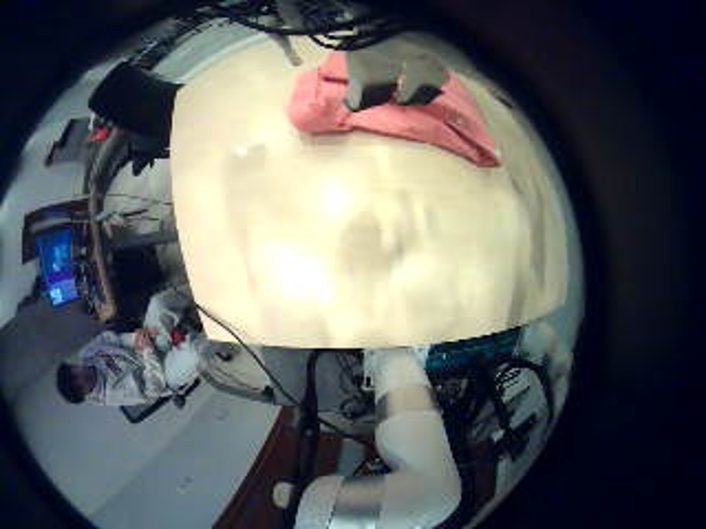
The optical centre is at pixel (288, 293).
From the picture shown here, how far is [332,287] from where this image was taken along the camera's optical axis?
0.25 m

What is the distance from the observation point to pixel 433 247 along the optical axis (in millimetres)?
183

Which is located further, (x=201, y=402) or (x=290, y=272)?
(x=201, y=402)

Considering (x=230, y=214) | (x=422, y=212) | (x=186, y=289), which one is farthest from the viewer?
(x=186, y=289)

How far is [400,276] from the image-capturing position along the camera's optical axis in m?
0.21

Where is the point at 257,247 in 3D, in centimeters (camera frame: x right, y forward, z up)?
(-5.4, 27.4, 7.8)

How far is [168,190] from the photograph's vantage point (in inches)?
45.48

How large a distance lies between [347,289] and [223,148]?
33.9 cm

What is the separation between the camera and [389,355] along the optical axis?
0.814ft

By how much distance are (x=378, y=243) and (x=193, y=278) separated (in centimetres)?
37.7

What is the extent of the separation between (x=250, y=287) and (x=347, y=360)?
33.1 cm

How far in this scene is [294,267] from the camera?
26.3 cm

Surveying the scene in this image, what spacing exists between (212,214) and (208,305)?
0.20 metres

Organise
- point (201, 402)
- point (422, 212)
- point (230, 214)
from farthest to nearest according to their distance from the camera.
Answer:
1. point (201, 402)
2. point (230, 214)
3. point (422, 212)

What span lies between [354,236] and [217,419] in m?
1.98

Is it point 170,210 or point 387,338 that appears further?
point 170,210

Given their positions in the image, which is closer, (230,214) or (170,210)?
(230,214)

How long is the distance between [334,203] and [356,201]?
1.23 inches

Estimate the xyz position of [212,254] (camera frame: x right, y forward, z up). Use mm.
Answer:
(-152, 309, 78)

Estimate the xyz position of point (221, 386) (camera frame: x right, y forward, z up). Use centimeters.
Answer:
(-80.6, 174.3, -113.2)

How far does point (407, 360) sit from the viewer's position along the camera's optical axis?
222 mm

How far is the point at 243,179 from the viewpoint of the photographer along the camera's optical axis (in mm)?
241

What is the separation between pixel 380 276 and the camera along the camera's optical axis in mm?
223
